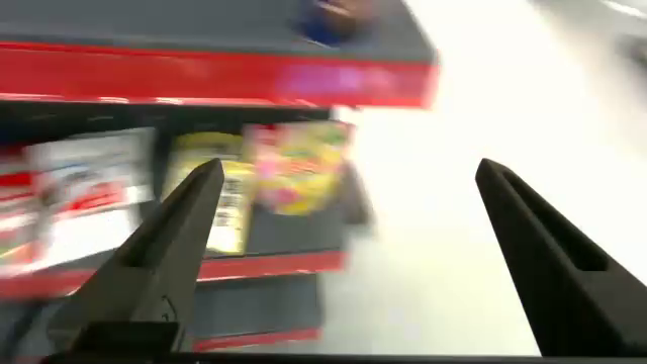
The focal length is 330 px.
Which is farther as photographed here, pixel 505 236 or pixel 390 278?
pixel 390 278

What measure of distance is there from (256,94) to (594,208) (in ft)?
6.229

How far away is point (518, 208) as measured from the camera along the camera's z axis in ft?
0.328

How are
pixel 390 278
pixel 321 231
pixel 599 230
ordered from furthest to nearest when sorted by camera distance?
pixel 599 230, pixel 390 278, pixel 321 231

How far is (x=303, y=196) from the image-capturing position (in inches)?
24.64

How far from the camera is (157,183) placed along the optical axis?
654mm

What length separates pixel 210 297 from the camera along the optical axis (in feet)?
3.061

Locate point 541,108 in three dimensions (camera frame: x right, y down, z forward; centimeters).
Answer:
(121.1, -42.9, 185.6)

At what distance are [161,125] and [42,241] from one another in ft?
0.958

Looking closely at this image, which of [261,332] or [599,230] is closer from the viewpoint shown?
[261,332]

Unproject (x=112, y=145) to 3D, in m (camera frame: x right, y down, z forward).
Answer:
(-0.396, -0.075, 0.616)

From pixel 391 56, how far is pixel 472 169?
139.5 cm

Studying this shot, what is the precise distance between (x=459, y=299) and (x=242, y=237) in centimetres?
90.0

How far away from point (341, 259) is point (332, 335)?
19.70 inches

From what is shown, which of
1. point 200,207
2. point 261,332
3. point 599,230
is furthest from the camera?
point 599,230

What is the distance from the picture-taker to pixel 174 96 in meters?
0.255

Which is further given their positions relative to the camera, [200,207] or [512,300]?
[512,300]

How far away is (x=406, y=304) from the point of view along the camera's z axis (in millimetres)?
1130

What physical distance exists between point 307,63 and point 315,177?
1.122 feet

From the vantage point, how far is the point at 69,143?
59.6 cm

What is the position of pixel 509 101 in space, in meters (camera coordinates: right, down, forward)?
(1.013, -0.461, 1.825)

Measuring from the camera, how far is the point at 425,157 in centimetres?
149.9

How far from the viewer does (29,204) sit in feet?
1.800
